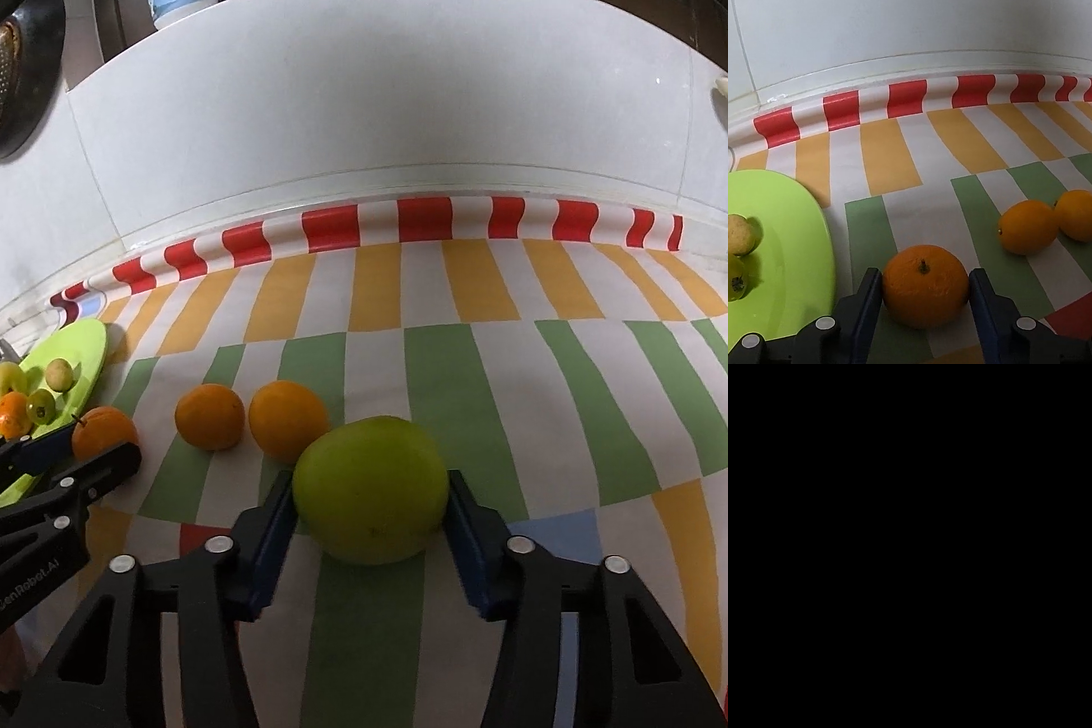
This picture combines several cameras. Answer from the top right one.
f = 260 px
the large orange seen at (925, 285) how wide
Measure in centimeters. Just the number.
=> 3.7
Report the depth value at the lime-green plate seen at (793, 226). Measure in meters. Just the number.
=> 0.145
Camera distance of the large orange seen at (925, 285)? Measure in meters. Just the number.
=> 0.101
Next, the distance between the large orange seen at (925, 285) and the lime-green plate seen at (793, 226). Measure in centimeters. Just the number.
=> 9.4
